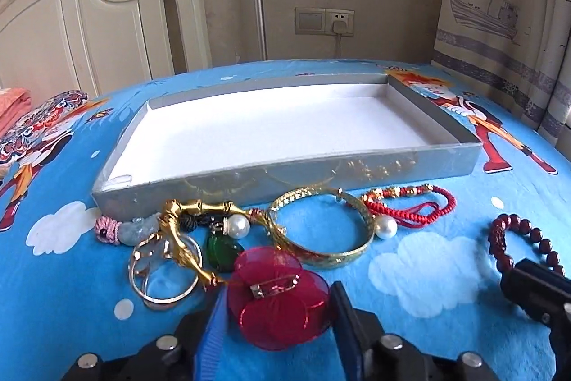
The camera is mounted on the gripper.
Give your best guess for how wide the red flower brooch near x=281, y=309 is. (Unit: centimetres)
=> Approximately 4.2 cm.
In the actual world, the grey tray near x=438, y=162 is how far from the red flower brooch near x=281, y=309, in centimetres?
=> Approximately 15.7 cm.
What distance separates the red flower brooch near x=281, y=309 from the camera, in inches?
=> Approximately 4.1 in.
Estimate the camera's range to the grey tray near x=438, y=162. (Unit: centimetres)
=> Approximately 17.7 cm.
